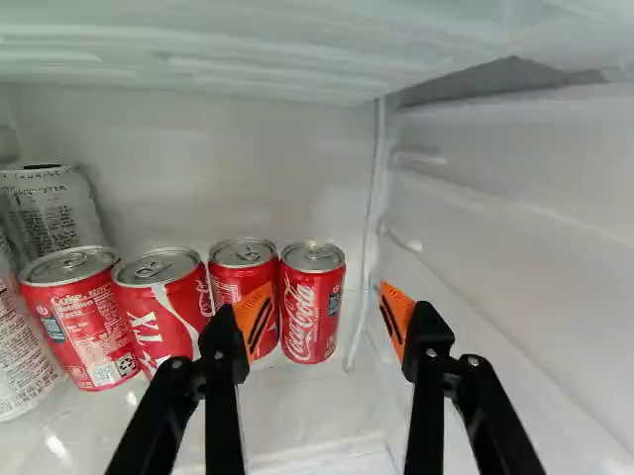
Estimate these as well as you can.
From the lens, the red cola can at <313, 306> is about 0.190 meters away.
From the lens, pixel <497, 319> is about 0.160 meters away.
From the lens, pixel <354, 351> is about 0.401 meters away.
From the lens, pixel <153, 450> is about 0.082 meters away.
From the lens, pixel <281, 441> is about 0.306 meters away.
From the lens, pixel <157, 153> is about 0.230 meters away.
